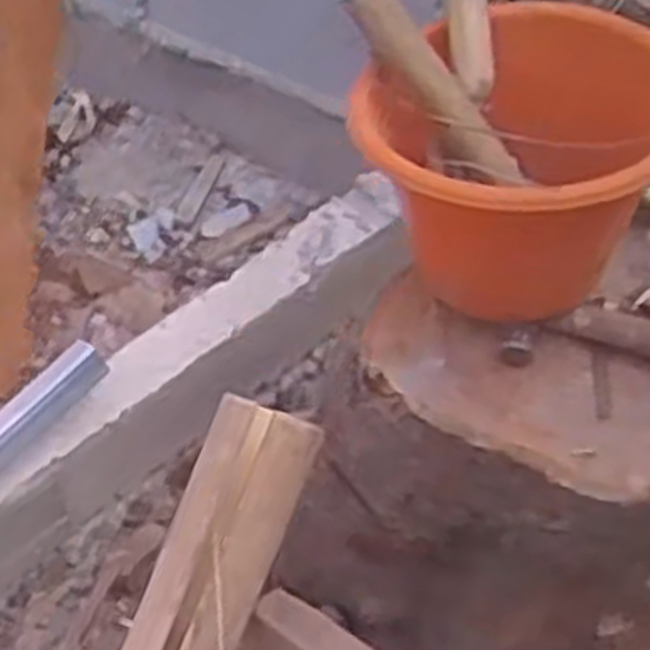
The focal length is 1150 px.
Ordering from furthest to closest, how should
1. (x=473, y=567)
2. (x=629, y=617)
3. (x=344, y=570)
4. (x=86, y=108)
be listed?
(x=86, y=108), (x=629, y=617), (x=344, y=570), (x=473, y=567)

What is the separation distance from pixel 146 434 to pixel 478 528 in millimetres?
516

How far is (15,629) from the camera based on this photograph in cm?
132.6

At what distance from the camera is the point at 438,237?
924 mm

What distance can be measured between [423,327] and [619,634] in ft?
1.907

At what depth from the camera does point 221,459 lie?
0.689m

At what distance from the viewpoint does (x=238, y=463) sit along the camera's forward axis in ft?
2.249

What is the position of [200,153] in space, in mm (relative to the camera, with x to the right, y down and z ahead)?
(-188, -257, 1737)

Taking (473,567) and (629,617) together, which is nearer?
(473,567)

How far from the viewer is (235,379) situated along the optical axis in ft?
4.660

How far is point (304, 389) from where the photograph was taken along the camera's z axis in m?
1.543

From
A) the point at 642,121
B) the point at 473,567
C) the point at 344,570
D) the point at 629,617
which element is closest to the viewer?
the point at 642,121

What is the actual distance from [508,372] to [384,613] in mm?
453

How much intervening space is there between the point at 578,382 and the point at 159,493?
63.5 centimetres

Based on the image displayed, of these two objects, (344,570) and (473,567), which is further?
(344,570)

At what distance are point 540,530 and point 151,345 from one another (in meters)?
0.534

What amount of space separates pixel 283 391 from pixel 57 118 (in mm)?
590

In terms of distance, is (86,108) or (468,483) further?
(86,108)

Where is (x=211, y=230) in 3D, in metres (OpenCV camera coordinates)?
(-0.162, -0.134, 1.641)

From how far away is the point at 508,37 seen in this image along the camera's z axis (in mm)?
915

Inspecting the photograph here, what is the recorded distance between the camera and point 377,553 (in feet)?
3.746

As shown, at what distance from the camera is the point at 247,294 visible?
1.369 meters

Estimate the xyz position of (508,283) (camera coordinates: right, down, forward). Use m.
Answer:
(0.153, -0.034, 0.990)
